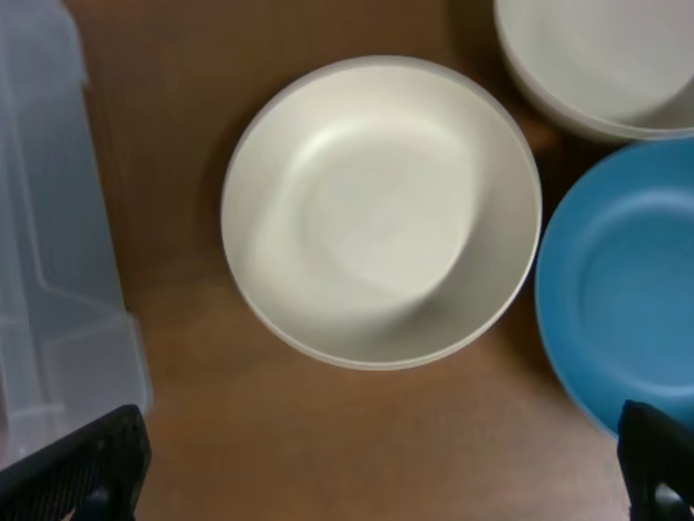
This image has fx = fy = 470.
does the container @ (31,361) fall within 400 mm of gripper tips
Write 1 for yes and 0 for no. 1
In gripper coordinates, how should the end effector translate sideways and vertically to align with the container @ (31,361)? left by 162 mm, down by 65 mm
